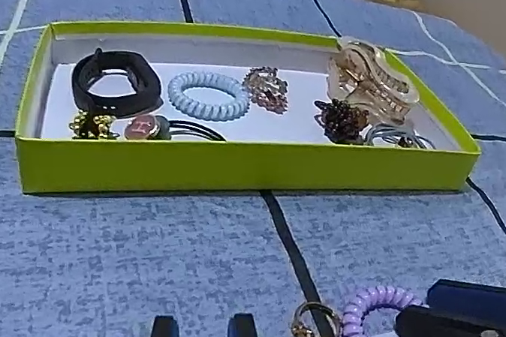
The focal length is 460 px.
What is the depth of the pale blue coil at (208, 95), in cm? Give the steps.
True span ≈ 5.4 cm
Opposite edges: (168, 93), (249, 98)
Apparent span = √((249 - 168)² + (98 - 93)²) = 81 px
Distance from the camera = focal length × true span / apparent span = 460 × 5.4 / 81 = 30.7 cm
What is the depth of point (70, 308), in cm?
17.8
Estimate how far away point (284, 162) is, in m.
0.233
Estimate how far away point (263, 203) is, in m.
0.239
